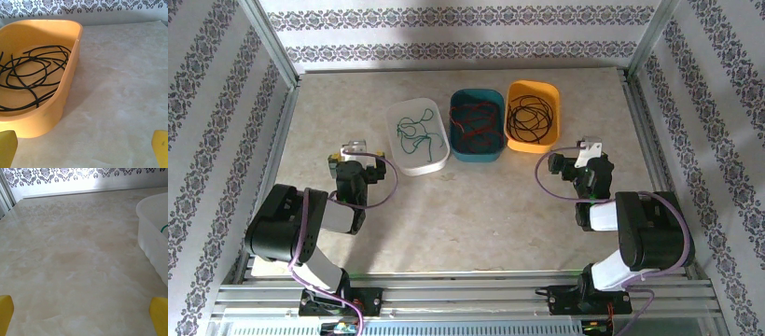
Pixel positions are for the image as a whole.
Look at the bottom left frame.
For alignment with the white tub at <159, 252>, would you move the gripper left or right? Right
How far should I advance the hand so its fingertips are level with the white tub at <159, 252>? About 8.2 cm
